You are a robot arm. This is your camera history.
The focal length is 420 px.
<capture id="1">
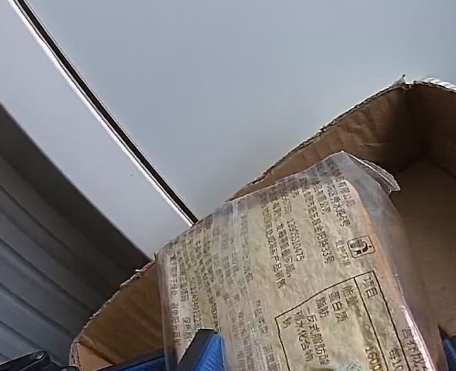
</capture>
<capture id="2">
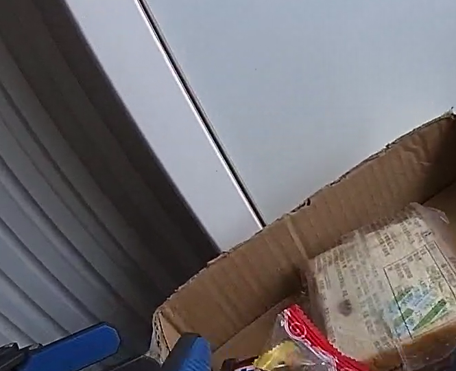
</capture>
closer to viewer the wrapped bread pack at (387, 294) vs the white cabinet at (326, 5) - the wrapped bread pack
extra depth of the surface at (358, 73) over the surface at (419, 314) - 14.7cm
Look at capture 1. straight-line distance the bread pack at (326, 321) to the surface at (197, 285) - 4.9cm
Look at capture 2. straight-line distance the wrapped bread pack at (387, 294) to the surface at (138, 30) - 20.5cm
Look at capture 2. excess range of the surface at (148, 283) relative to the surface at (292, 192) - 12.8cm
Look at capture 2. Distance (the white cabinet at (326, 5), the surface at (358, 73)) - 6.4cm
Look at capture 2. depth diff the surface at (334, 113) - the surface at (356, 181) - 5.6cm
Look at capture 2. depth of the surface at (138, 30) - 24.1cm
